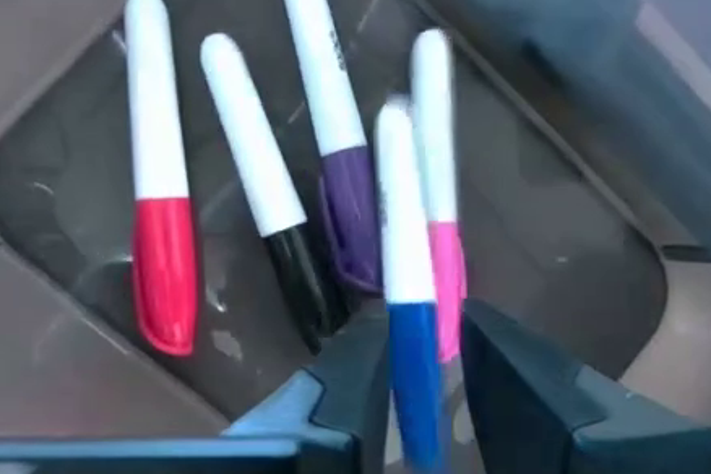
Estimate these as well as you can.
The gripper tips — how far from the black bin at (64, 161)?
(a) 0.22 m
(b) 0.05 m
(c) 0.11 m
(c)
distance camera the blue-capped white marker at (406, 275)
(a) 0.11 m
(b) 0.06 m
(a)
